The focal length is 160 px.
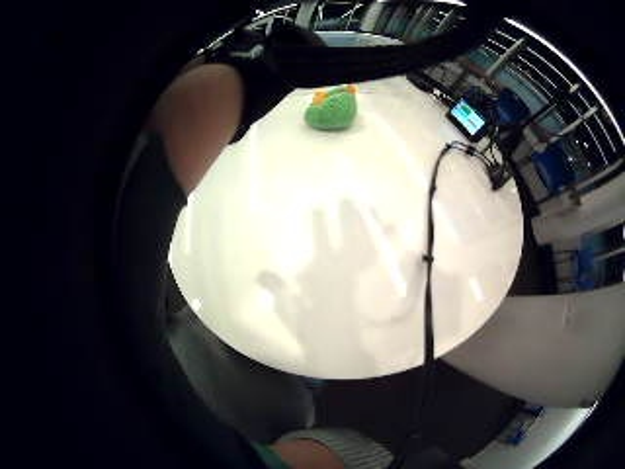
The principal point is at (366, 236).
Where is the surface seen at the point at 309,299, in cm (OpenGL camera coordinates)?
(-6.1, -6.8, -15.7)

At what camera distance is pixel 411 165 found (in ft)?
0.806

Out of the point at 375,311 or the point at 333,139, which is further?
the point at 333,139

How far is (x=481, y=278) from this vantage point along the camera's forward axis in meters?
0.213

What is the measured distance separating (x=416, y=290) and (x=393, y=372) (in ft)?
0.356

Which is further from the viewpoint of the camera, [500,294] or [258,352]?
[500,294]

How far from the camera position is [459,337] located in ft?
0.580

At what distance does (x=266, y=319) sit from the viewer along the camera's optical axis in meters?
0.140

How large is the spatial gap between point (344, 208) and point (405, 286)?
12.0cm

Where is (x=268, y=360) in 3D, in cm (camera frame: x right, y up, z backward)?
(-11.3, -14.3, -12.3)

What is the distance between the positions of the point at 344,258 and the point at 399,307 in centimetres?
8.5

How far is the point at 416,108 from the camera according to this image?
1.107 feet

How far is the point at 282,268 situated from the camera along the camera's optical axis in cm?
16.1

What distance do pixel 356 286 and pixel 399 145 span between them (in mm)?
246

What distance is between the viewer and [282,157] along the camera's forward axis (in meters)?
0.203

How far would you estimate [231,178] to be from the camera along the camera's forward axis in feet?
0.588

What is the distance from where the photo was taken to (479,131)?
12.21 inches

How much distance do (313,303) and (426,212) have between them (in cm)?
19.2

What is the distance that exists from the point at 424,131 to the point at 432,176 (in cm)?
14.7

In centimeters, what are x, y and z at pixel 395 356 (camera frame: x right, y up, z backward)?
(3.4, -14.2, -15.2)

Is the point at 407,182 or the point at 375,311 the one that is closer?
the point at 375,311
